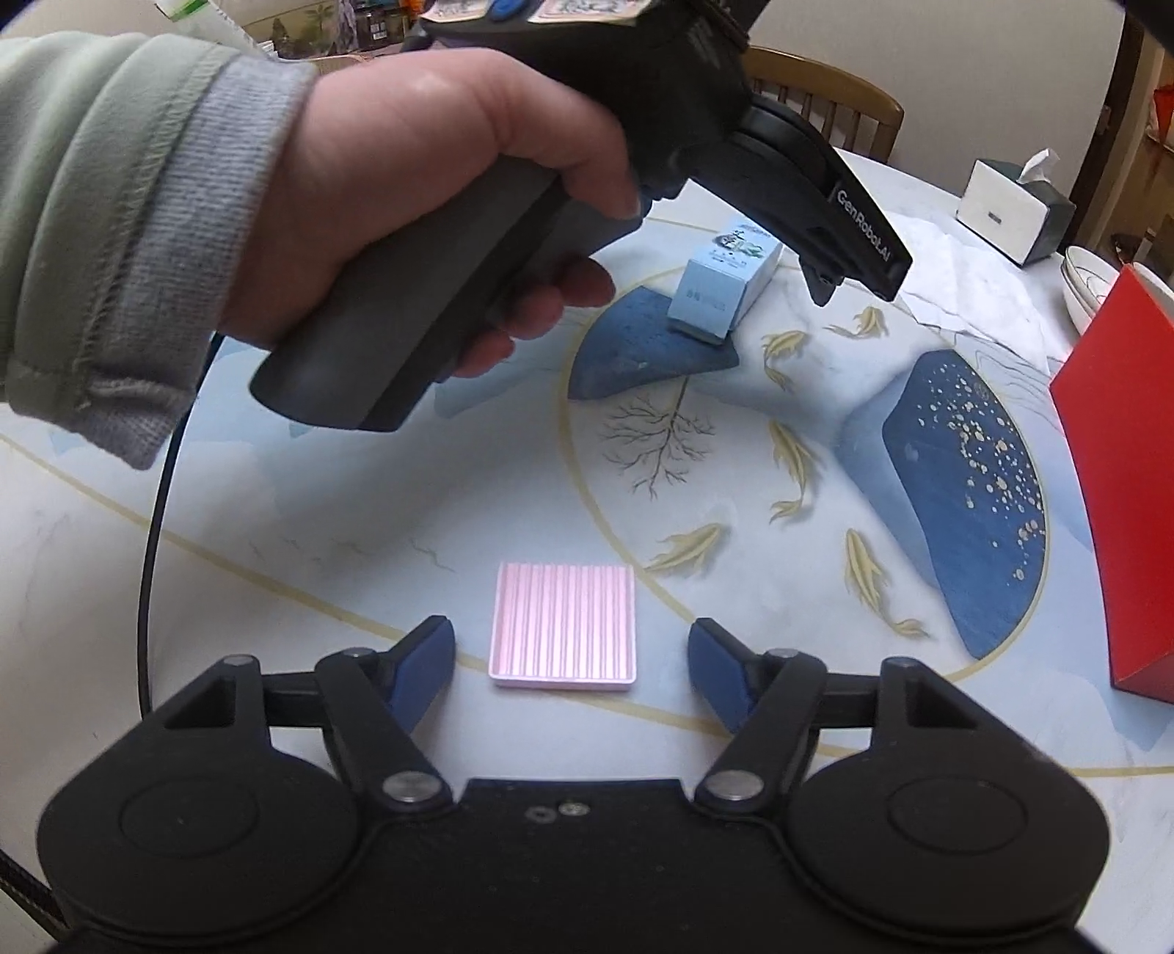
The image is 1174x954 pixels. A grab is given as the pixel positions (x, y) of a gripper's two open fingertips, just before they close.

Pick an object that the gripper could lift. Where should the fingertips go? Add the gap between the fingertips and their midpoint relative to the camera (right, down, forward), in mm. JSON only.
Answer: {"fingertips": [[459, 622], [667, 628]], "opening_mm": 64, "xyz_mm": [-4, 38, 165]}

